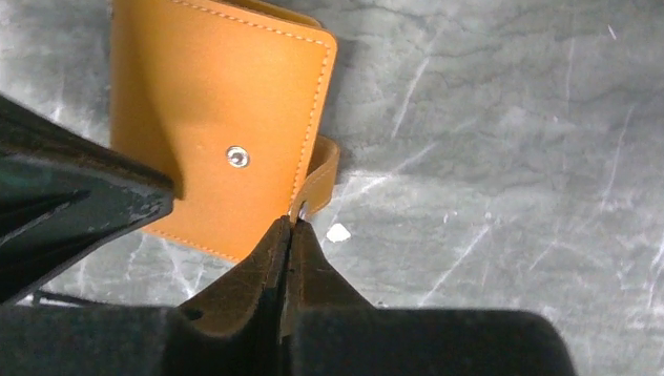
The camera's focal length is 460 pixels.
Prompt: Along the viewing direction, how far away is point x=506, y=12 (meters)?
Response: Approx. 0.137 meters

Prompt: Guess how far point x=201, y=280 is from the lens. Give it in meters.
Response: Approx. 0.224 meters

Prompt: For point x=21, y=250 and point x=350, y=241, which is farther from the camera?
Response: Point x=350, y=241

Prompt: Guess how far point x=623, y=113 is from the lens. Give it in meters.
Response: Approx. 0.146 meters

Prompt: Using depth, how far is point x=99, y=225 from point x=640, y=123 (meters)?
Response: Approx. 0.179 meters

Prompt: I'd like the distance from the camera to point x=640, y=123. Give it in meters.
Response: Approx. 0.147 meters

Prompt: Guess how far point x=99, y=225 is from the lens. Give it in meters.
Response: Approx. 0.152 meters

